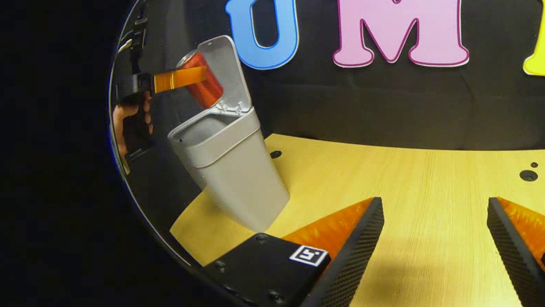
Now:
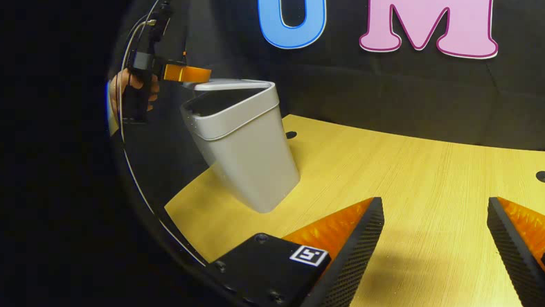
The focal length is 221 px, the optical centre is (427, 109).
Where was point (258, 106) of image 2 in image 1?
[243, 129]
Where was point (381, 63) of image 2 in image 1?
[356, 78]
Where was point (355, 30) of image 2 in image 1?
[328, 46]
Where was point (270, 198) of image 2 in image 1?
[264, 218]
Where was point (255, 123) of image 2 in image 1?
[241, 145]
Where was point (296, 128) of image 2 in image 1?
[280, 147]
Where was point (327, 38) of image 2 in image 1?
[302, 56]
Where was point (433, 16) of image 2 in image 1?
[402, 27]
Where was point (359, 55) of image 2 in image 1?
[333, 71]
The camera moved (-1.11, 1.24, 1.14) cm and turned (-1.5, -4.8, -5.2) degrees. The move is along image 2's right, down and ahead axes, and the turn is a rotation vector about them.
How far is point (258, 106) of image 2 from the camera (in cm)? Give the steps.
Match in image 1: (243, 129)
Lens distortion: too large to triangulate
Depth ≈ 34.4 cm
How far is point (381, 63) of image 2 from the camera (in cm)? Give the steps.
Match in image 1: (356, 78)
Lens distortion: too large to triangulate
Depth ≈ 57.2 cm
